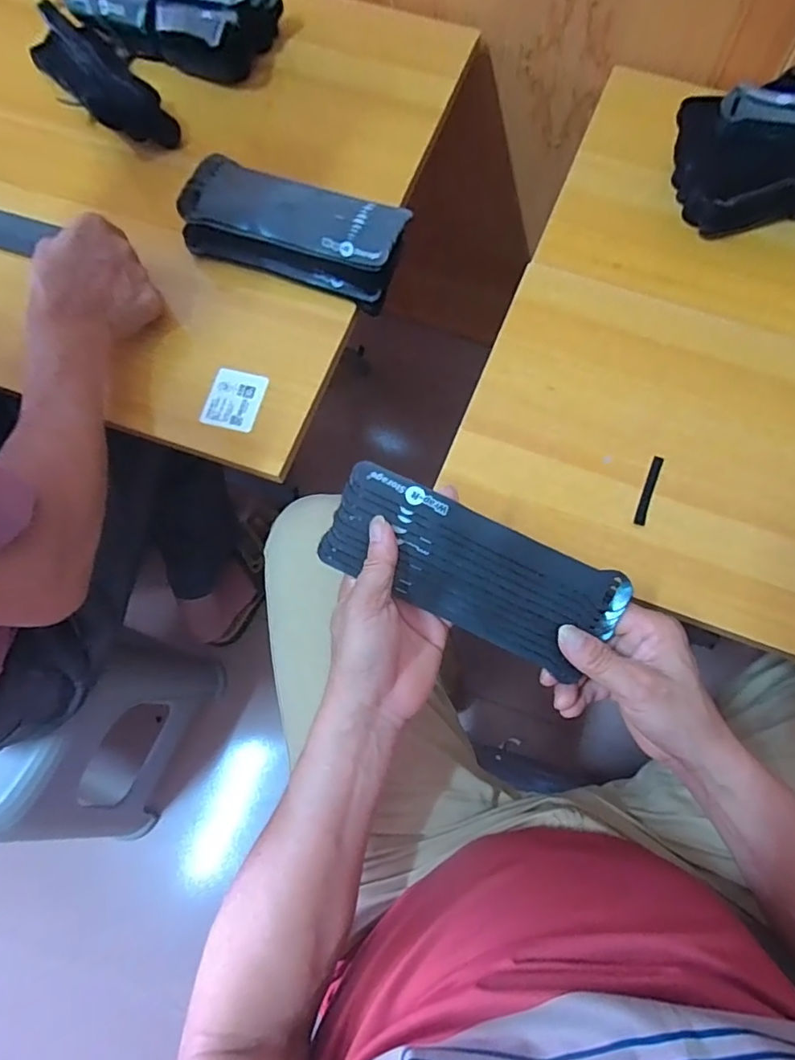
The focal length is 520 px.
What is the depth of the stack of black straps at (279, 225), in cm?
50.9
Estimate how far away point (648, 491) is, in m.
0.458
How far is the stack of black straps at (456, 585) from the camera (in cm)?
35.3
